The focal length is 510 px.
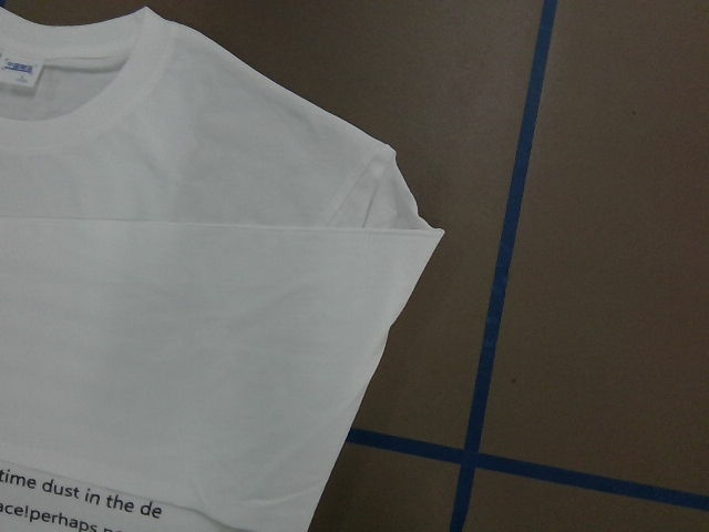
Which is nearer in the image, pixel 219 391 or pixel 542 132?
pixel 219 391

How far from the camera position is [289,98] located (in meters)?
0.369

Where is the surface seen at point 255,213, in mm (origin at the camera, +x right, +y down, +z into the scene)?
(-71, -36, 359)

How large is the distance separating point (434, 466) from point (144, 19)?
1.233 ft

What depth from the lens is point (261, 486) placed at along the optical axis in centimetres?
32.9

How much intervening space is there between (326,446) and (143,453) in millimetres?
121

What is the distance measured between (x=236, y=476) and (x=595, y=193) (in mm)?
313

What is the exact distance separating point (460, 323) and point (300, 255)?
120mm

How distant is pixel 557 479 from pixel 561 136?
23.9cm

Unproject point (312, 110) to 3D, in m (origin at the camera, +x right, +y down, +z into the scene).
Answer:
(-0.031, -0.111, 0.368)

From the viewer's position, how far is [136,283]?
351 millimetres

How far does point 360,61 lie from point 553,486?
326 millimetres

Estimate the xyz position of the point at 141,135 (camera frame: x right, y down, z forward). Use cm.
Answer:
(-15.3, -9.1, 36.4)

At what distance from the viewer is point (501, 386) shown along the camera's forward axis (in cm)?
35.1

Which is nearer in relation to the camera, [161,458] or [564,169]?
[161,458]

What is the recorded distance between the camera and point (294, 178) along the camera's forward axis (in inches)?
14.28

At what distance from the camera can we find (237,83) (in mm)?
370

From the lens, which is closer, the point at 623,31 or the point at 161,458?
the point at 161,458

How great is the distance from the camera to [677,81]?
37.7cm

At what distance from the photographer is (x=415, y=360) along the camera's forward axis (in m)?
0.352

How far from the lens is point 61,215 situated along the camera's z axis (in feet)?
1.171
